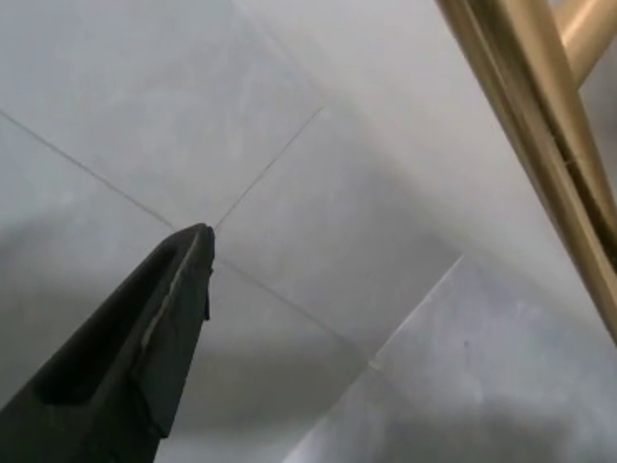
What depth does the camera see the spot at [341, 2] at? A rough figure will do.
It's roughly 14 inches from the lens.
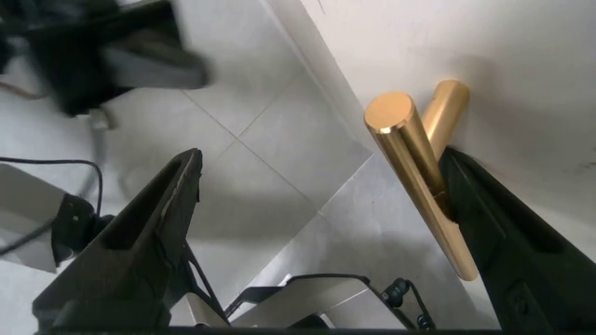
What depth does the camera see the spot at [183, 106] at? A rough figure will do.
It's roughly 22 inches from the lens.
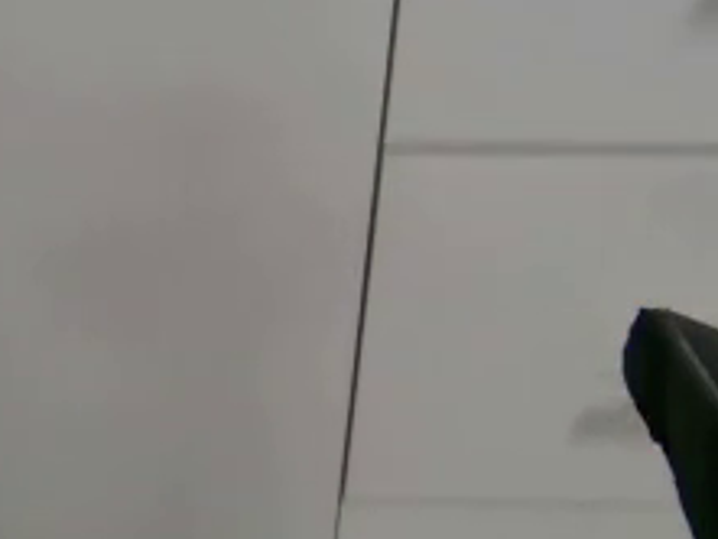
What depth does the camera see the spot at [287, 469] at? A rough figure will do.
It's roughly 23 inches from the lens.
